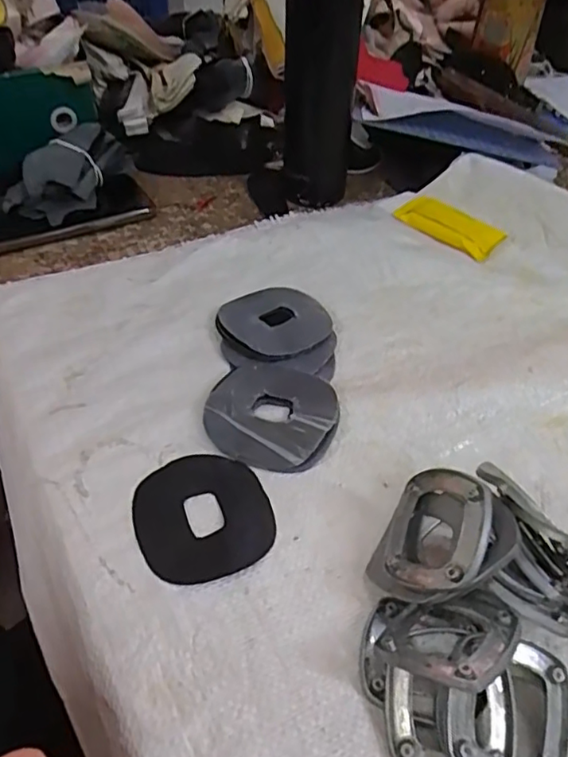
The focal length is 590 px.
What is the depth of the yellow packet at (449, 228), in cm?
56.2
